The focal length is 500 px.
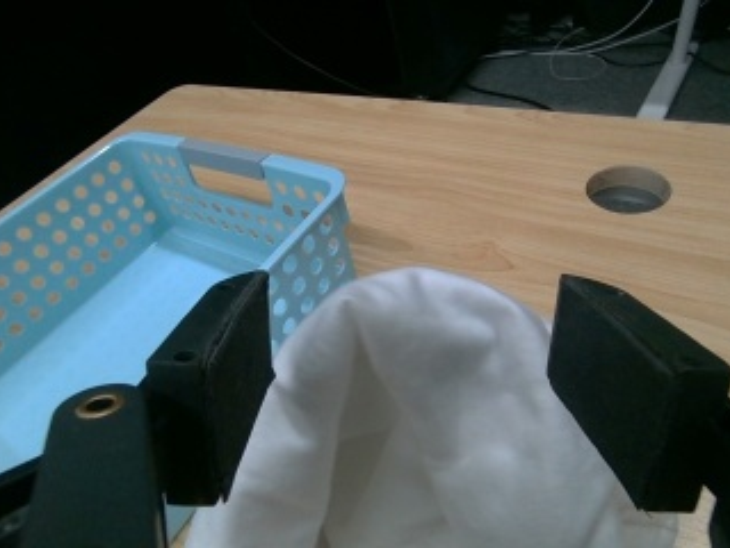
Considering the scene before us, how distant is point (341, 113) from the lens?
0.479 m

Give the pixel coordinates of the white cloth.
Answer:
(420, 421)

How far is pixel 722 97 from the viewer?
137.1 centimetres

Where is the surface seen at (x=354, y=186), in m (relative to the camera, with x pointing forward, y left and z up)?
(0.391, 0.008, 0.069)

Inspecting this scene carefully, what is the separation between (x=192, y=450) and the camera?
0.227 feet

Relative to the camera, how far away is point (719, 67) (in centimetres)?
146.6

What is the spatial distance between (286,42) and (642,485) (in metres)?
1.610

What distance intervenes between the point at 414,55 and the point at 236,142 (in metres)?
1.125

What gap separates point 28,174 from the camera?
104.6cm

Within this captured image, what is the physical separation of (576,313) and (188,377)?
0.067 metres

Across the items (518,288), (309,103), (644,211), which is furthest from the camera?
(309,103)

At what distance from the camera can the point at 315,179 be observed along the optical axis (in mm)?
261

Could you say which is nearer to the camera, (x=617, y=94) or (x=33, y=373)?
(x=33, y=373)

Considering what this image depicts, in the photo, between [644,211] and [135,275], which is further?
[135,275]

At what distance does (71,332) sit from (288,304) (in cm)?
19.3

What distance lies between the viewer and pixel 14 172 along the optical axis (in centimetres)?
102.3

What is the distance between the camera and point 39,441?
0.285 m

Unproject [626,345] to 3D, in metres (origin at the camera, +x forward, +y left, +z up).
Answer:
(0.075, -0.040, -0.011)
